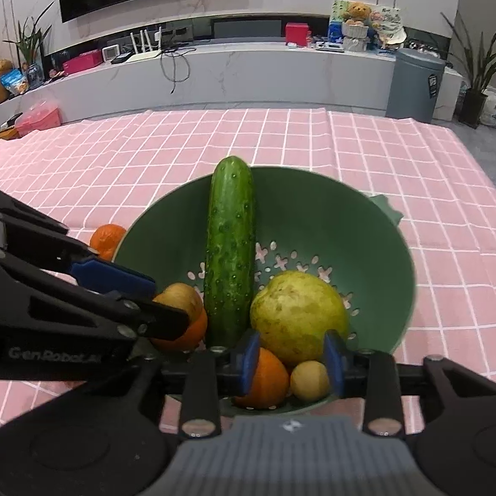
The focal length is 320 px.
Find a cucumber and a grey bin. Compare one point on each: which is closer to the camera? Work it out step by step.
Cucumber: at (230, 242), depth ~ 21.2 cm
Grey bin: at (418, 72), depth ~ 117.5 cm
Compare the depths: 21.2 < 117.5
Answer: cucumber
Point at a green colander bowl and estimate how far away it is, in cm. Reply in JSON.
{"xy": [317, 225], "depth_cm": 27.3}
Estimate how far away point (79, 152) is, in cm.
44.4
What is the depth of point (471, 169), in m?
0.435
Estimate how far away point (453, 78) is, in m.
1.345
